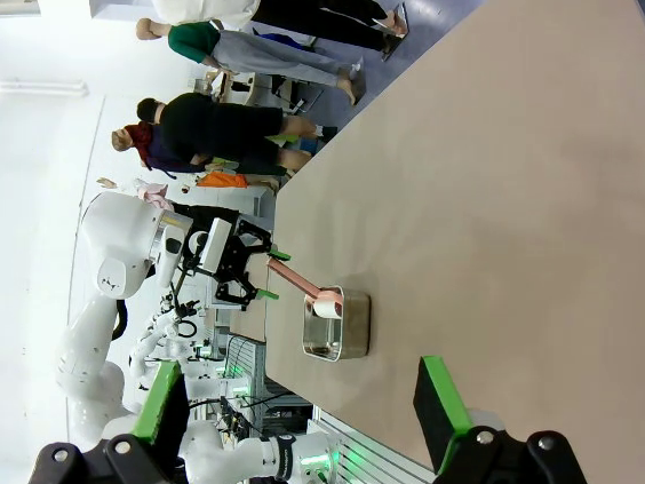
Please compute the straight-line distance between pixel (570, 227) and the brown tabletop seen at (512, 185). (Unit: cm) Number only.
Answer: 9.2
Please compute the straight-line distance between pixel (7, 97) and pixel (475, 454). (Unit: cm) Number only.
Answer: 595.4
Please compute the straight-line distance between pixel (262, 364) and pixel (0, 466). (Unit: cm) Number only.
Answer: 414.7
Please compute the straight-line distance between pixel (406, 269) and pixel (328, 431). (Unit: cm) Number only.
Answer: 69.8
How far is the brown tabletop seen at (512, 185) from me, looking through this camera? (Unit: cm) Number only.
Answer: 41.6
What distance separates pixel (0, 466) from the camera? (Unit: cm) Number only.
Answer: 329.4
